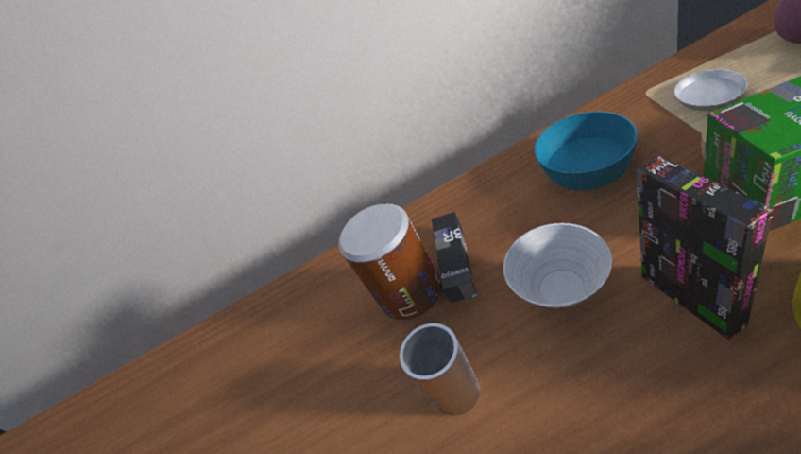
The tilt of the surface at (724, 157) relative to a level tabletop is 90 degrees.
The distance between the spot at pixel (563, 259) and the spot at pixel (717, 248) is 15.3cm.
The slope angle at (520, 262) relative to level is 58 degrees.
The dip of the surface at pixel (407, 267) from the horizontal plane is 90 degrees.
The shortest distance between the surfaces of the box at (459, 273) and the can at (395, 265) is 0.4cm.
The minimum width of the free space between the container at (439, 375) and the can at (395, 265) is 6.7cm.
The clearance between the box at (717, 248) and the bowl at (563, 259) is 2.4cm.
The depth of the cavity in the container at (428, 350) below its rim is 7.0cm.
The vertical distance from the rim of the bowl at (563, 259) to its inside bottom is 4.0cm.
